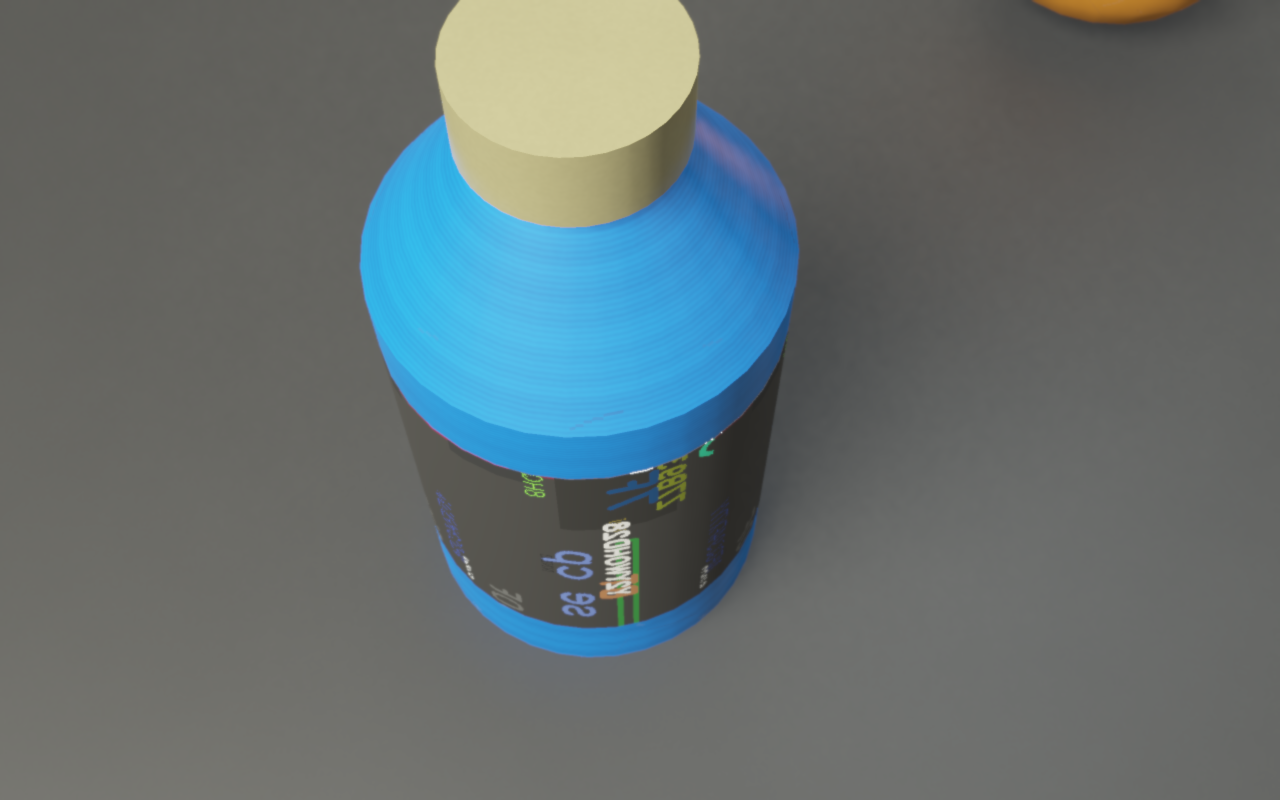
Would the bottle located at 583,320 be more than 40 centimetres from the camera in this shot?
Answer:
no
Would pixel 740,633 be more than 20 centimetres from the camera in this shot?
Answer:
yes
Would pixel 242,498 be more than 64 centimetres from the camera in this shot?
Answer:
no
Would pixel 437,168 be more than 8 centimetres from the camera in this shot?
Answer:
yes
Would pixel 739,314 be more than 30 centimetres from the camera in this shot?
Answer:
no
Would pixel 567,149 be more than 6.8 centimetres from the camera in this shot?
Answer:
yes
